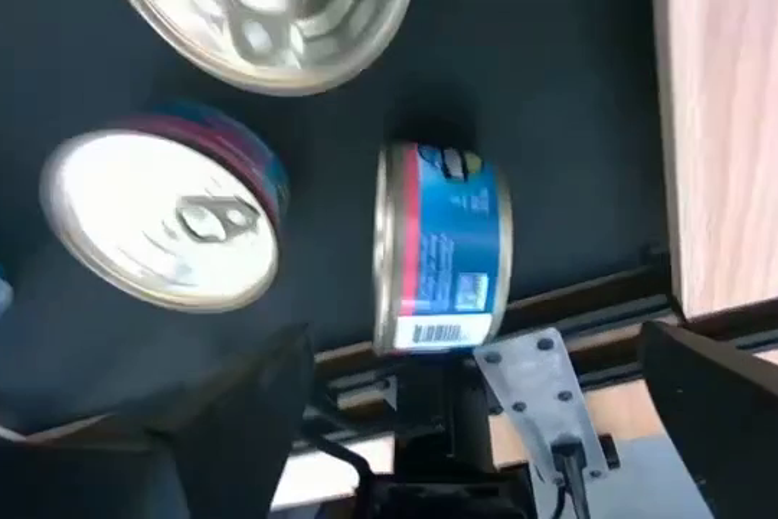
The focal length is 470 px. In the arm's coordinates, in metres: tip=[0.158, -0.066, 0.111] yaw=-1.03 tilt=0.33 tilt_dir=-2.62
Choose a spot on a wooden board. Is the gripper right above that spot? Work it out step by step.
Wooden board: pixel (775, 144)
Spot straight below the gripper: (466, 202)
Offset right in the image ≈ 0.107 m
Offset up in the image ≈ 0.014 m
Image right, in the arm's axes = (cos(yaw), sin(yaw)) = (cos(-1.03), sin(-1.03)) = (0.515, -0.857)
Image up, in the arm's axes = (-sin(yaw), cos(yaw)) = (0.857, 0.515)
Move = offset right · image right + offset up · image up = 0.107 · (0.515, -0.857) + 0.014 · (0.857, 0.515) = (0.067, -0.084) m
Goal = tip + move = (0.158, -0.066) + (0.067, -0.084) = (0.225, -0.150) m
Length of the move = √(0.067² + (-0.084)²) = 0.107 m
Lined up (within 0.02 m)? 0.107 ≥ 0.02, so no
